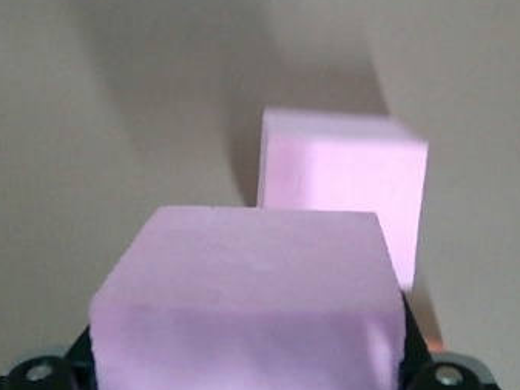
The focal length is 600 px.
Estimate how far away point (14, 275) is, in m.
0.287
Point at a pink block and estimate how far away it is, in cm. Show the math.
Position in the image: (250, 326)
Edge pixels: (93, 339), (403, 339)
Span in pixels = 403 - 93 = 310 px
True span: about 6.1 cm
Depth = focal length * true span / span in pixels = 600 * 6.1 / 310 = 11.8 cm
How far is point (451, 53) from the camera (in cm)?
29.1
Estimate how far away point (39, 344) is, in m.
0.294
